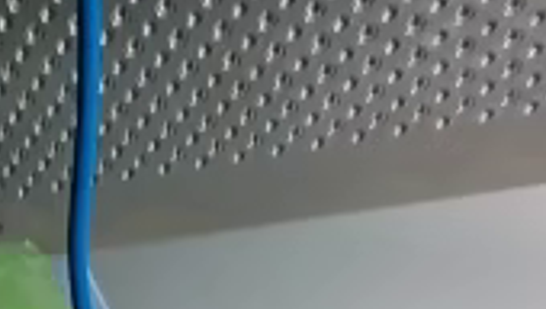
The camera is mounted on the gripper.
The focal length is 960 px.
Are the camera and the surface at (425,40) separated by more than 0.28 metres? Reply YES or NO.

YES.

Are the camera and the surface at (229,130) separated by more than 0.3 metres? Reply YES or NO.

YES.

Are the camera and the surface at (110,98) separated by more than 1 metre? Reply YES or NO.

NO.

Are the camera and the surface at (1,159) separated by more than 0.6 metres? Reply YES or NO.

NO.

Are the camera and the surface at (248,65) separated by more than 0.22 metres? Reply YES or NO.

YES.

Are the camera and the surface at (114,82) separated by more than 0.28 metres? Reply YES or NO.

YES.

